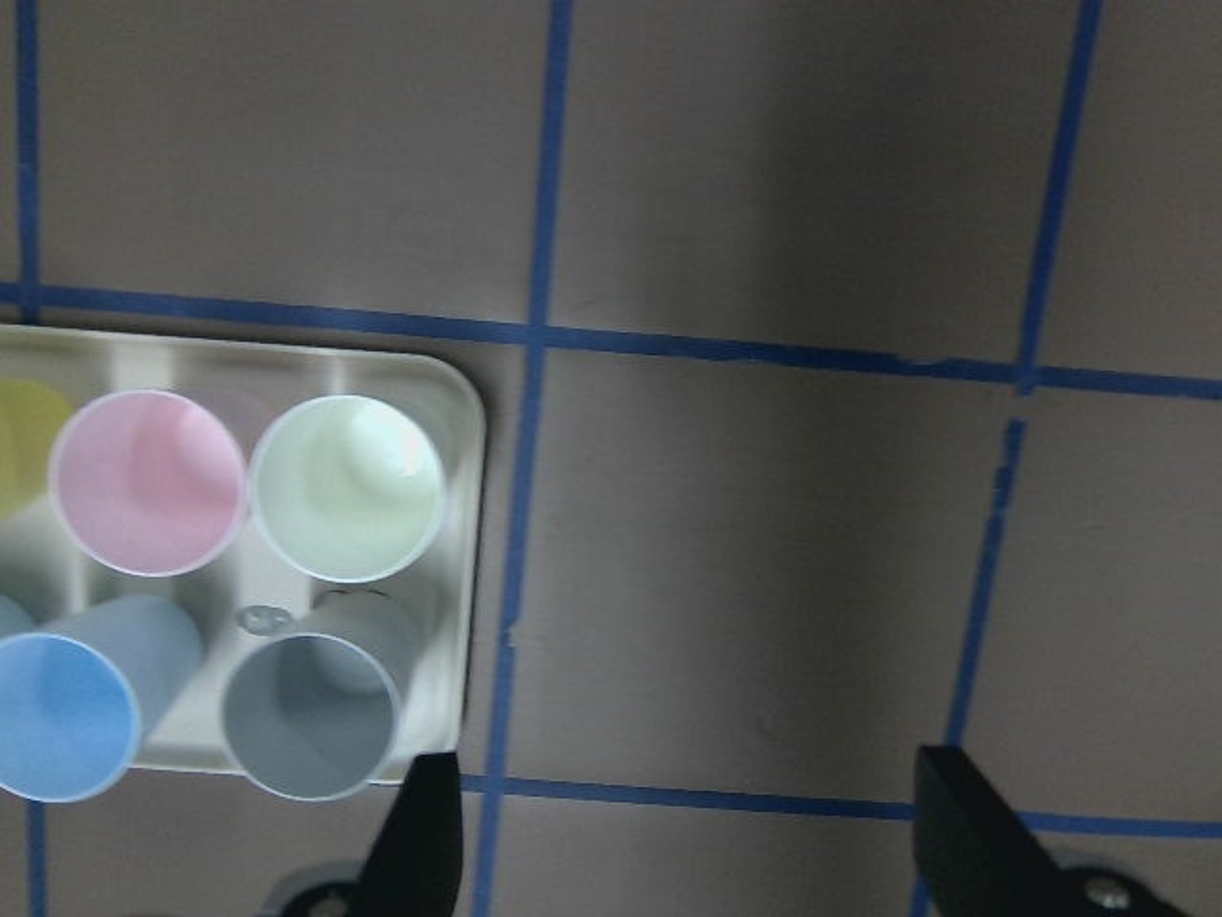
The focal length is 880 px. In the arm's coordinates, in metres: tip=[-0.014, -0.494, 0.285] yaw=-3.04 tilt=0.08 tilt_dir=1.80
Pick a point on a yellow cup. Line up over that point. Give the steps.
Yellow cup: pixel (35, 409)
Where the gripper would land: (635, 471)
Offset right in the picture ~ -0.276 m
Offset up in the picture ~ 0.037 m
Picture right, in the arm's axes = (cos(yaw), sin(yaw)) = (cos(-3.04), sin(-3.04)) = (-0.995, -0.101)
Picture up, in the arm's axes = (-sin(yaw), cos(yaw)) = (0.101, -0.995)
Move = offset right * picture right + offset up * picture up = -0.276 * (-0.995, -0.101) + 0.037 * (0.101, -0.995) = (0.278, -0.009) m
New position = tip + move = (-0.014, -0.494) + (0.278, -0.009) = (0.264, -0.503) m
Distance to move = sqrt(0.278**2 + (-0.009)**2) = 0.278 m
Lined up before the move (within 0.02 m)? 0.278 >= 0.02, so no
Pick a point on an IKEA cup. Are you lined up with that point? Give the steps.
IKEA cup: pixel (90, 679)
Where the gripper would land: (635, 471)
Offset right in the picture ~ -0.250 m
Offset up in the picture ~ -0.083 m
Picture right, in the arm's axes = (cos(yaw), sin(yaw)) = (cos(-3.04), sin(-3.04)) = (-0.995, -0.101)
Picture up, in the arm's axes = (-sin(yaw), cos(yaw)) = (0.101, -0.995)
Move = offset right * picture right + offset up * picture up = -0.250 * (-0.995, -0.101) + (-0.083) * (0.101, -0.995) = (0.240, 0.108) m
New position = tip + move = (-0.014, -0.494) + (0.240, 0.108) = (0.226, -0.386) m
Distance to move = sqrt(0.240**2 + 0.108**2) = 0.263 m
Lined up (within 0.02 m)? 0.263 >= 0.02, so no
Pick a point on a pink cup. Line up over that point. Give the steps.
Pink cup: pixel (146, 476)
Where the gripper would land: (635, 471)
Offset right in the picture ~ -0.213 m
Offset up in the picture ~ 0.011 m
Picture right, in the arm's axes = (cos(yaw), sin(yaw)) = (cos(-3.04), sin(-3.04)) = (-0.995, -0.101)
Picture up, in the arm's axes = (-sin(yaw), cos(yaw)) = (0.101, -0.995)
Move = offset right * picture right + offset up * picture up = -0.213 * (-0.995, -0.101) + 0.011 * (0.101, -0.995) = (0.213, 0.011) m
New position = tip + move = (-0.014, -0.494) + (0.213, 0.011) = (0.199, -0.483) m
Distance to move = sqrt(0.213**2 + 0.011**2) = 0.213 m
Lined up before the move (within 0.02 m)? 0.213 >= 0.02, so no
